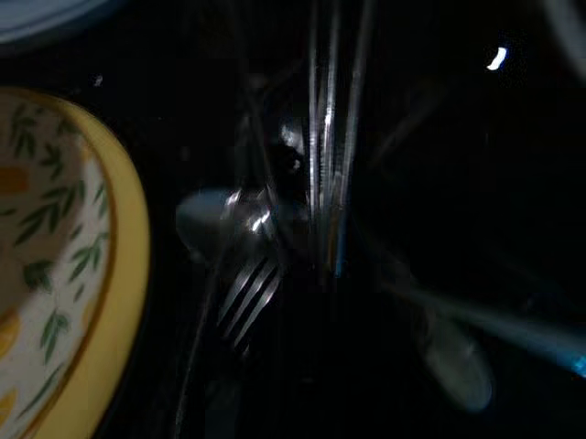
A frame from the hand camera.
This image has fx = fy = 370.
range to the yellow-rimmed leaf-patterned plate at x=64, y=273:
5.1 inches
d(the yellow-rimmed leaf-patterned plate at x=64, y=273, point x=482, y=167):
6.0 inches
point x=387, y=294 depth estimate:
3.7 inches
